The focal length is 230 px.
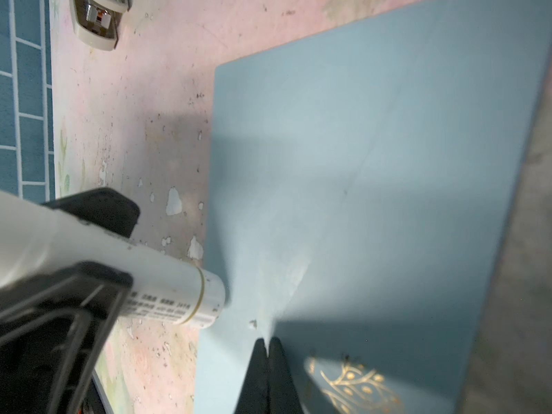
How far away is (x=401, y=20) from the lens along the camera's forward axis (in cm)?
6.7

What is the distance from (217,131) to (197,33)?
55mm

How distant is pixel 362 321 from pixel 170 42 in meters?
0.175

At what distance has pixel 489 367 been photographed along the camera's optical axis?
5.6 cm

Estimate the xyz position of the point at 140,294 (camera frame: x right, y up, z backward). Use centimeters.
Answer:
(-4.7, -2.9, -7.7)

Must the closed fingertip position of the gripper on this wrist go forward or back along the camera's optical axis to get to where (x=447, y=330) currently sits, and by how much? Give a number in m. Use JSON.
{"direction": "back", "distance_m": 0.031}

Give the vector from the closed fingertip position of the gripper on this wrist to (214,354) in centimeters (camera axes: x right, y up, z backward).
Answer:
(-2.8, -2.1, -3.1)

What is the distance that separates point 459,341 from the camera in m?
0.059

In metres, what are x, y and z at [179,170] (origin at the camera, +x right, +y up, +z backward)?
(-0.060, 0.021, -0.143)

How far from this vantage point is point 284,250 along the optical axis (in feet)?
0.301

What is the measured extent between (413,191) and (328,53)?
50mm

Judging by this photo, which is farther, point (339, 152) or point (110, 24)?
point (110, 24)

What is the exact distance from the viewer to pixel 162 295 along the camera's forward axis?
0.275 feet

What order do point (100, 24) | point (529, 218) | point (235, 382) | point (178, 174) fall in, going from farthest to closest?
1. point (100, 24)
2. point (178, 174)
3. point (235, 382)
4. point (529, 218)

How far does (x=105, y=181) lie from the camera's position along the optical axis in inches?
9.43

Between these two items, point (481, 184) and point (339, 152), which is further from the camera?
point (339, 152)

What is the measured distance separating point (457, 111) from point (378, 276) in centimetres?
4.5

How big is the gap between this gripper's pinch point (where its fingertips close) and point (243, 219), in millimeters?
52

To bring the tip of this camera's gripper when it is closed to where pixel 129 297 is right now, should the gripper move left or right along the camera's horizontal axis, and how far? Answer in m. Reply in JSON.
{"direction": "left", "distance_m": 0.044}

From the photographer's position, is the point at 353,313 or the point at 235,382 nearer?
the point at 353,313

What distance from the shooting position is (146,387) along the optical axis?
0.187m

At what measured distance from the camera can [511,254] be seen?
0.178 ft

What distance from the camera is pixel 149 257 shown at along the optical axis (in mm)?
82

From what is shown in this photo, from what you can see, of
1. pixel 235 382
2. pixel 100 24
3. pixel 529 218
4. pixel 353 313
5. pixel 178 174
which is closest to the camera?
pixel 529 218

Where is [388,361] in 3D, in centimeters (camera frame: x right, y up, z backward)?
(3.3, -4.3, -6.9)

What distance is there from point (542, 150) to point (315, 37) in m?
0.068
